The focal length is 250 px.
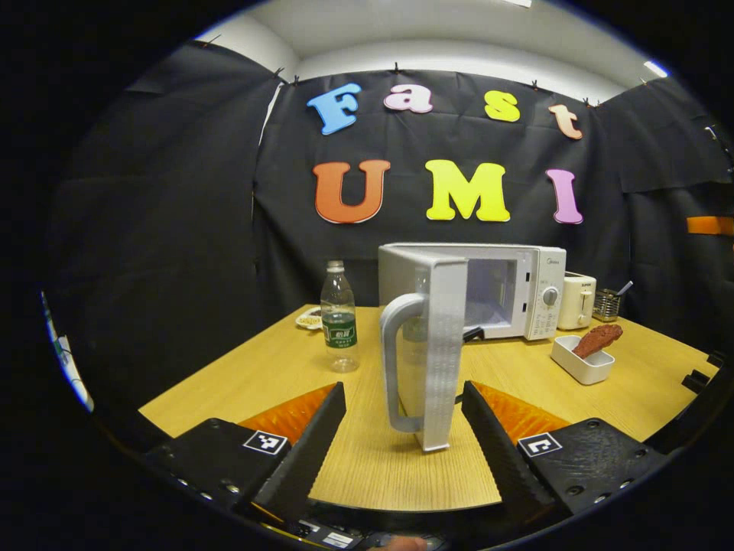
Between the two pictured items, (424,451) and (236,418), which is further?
(236,418)

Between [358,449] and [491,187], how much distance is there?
102.5 centimetres

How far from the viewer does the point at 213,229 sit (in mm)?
750

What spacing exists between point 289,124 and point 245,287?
0.840 meters

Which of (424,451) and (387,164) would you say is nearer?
(424,451)

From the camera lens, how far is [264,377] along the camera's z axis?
1.270 feet

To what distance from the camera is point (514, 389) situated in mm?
300

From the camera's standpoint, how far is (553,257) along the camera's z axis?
0.405 meters

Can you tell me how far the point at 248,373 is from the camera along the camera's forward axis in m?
0.394

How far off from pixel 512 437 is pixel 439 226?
89.9 centimetres

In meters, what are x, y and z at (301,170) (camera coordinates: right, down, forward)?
(-0.293, -0.494, 0.920)

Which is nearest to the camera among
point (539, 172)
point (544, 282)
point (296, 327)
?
point (544, 282)

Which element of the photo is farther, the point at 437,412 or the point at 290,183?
the point at 290,183

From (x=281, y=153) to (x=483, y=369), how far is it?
44.68 inches

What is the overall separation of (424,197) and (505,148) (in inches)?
18.91

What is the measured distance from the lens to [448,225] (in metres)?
0.882

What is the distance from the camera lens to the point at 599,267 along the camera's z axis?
2.433 feet

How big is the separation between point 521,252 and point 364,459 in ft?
1.650

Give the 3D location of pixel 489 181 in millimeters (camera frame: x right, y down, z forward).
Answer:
(480, -440, 833)

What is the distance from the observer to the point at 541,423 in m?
0.069

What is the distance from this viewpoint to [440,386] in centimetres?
18.0

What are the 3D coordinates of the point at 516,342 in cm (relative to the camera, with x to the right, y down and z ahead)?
(33.9, 17.9, 46.8)

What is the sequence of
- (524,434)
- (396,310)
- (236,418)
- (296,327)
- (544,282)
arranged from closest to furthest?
(524,434) < (396,310) < (236,418) < (544,282) < (296,327)
